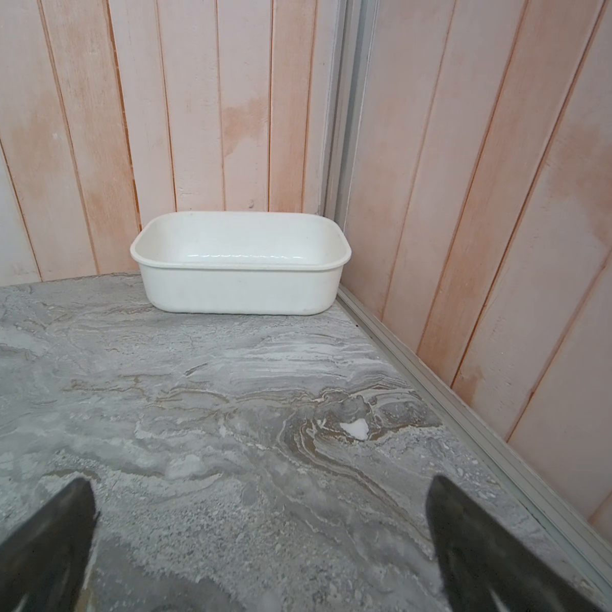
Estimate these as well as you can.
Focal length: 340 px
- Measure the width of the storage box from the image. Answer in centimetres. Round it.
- 22 cm
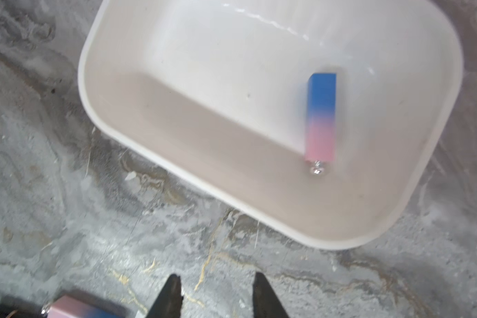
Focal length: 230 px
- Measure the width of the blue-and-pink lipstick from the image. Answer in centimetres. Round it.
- 2 cm
